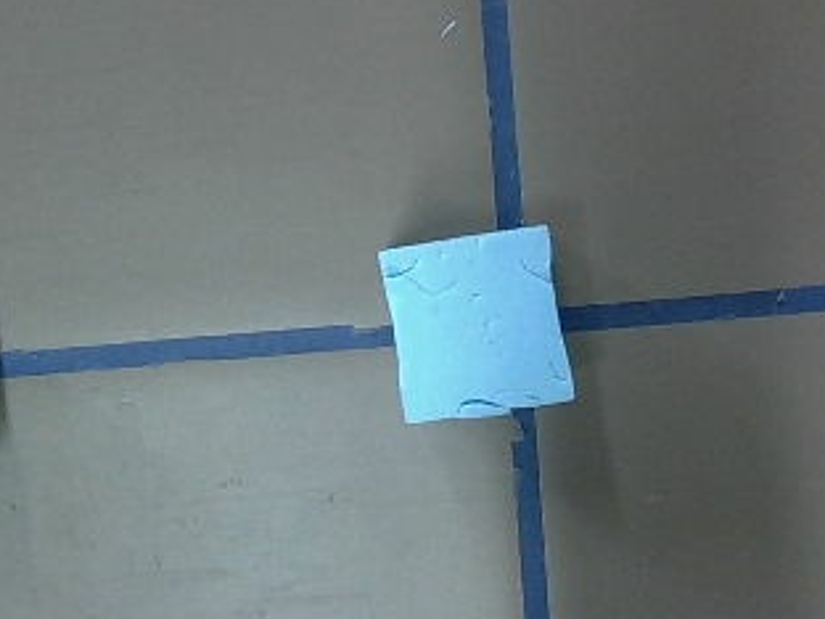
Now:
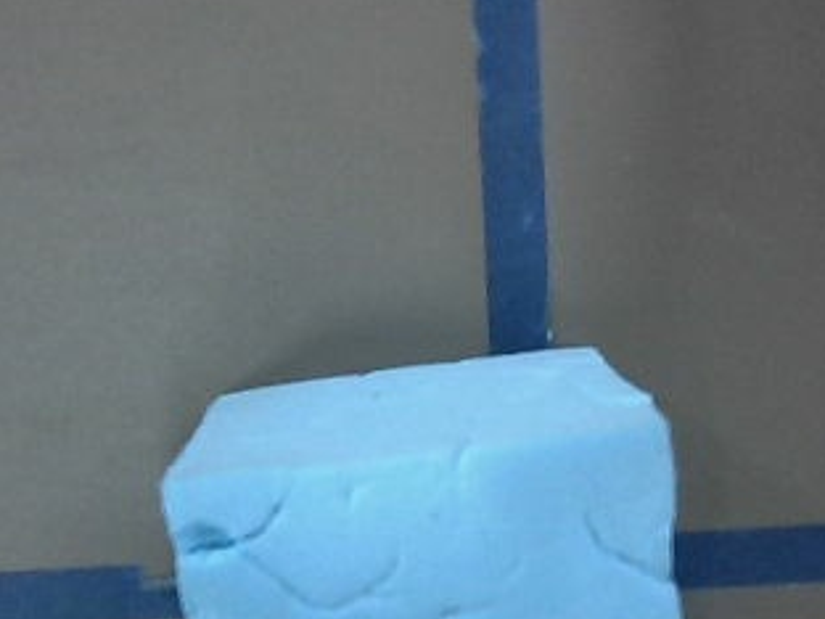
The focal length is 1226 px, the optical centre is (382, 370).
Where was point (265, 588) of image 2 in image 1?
[413, 288]
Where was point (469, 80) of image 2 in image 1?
[486, 118]
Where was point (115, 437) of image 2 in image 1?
[341, 270]
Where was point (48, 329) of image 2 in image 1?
[315, 224]
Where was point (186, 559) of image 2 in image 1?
[387, 279]
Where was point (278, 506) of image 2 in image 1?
[417, 259]
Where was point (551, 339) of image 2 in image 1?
[523, 223]
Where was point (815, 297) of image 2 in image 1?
[632, 203]
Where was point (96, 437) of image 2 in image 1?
[334, 270]
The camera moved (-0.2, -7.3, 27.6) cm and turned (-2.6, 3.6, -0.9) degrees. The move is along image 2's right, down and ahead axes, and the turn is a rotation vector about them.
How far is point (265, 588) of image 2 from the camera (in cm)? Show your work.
Match in image 1: (413, 288)
Lens distortion: small
Without the rotation = (413, 288) rotated by (2.6, -3.6, 0.9) degrees = (338, 232)
Parallax in y = 232 - 588 = -356 px
Pixels from centre = 232 - 370 = -138 px
Depth = (focal length * move down - pixels from centre * move ahead) / parallax = (1226 * (-7.3) - (-138) * 27.6) / (-356) = (-8949.8 - (-3808.8)) / (-356) = -5141 / (-356) = 14.4 cm
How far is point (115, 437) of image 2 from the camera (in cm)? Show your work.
Match in image 1: (341, 270)
Lens distortion: small
Without the rotation = (341, 270) rotated by (2.6, -3.6, 0.9) degrees = (265, 212)
Parallax in y = 212 - 437 = -225 px
Pixels from centre = 212 - 370 = -158 px
Depth = (focal length * move down - pixels from centre * move ahead) / parallax = (1226 * (-7.3) - (-158) * 27.6) / (-225) = (-8949.8 - (-4360.8)) / (-225) = -4589 / (-225) = 20.4 cm
